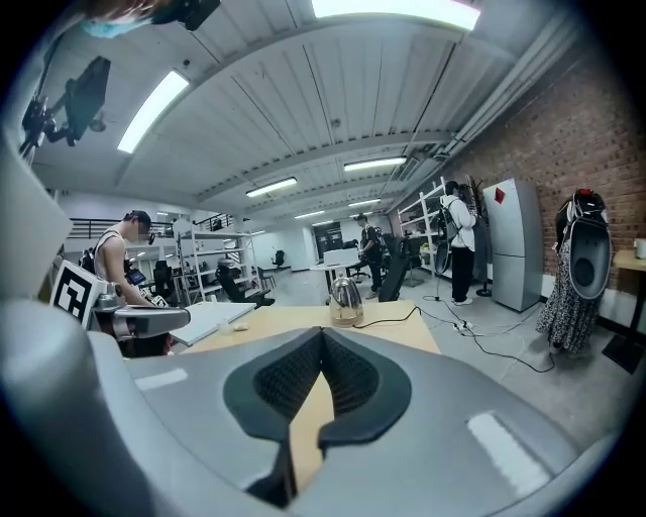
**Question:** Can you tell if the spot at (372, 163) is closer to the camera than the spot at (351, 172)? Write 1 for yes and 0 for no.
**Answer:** 1

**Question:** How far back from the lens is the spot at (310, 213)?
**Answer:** The camera sees the spot at (310, 213) at a depth of 4.83 meters.

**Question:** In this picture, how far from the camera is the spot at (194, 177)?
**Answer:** The z-distance from the camera to the spot at (194, 177) is 2.27 meters.

